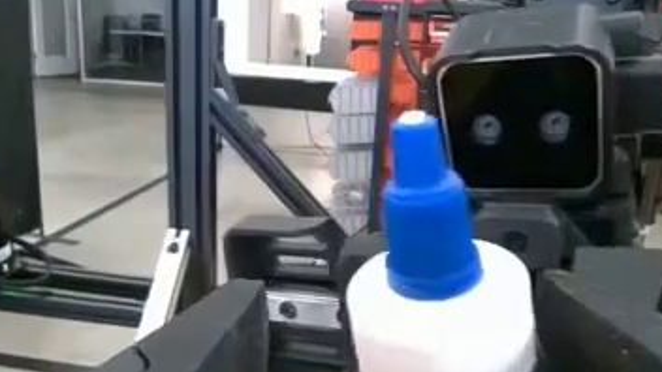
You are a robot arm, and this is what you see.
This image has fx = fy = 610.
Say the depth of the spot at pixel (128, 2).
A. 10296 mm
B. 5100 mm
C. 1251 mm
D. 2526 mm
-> B. 5100 mm
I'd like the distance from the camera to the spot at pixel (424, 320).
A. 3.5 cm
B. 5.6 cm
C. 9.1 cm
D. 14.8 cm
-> C. 9.1 cm
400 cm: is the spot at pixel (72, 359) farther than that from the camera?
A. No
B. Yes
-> A. No
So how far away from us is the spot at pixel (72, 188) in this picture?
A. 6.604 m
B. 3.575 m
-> B. 3.575 m
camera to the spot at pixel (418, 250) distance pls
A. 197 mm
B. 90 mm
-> B. 90 mm
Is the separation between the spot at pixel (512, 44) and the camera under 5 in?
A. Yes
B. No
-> B. No
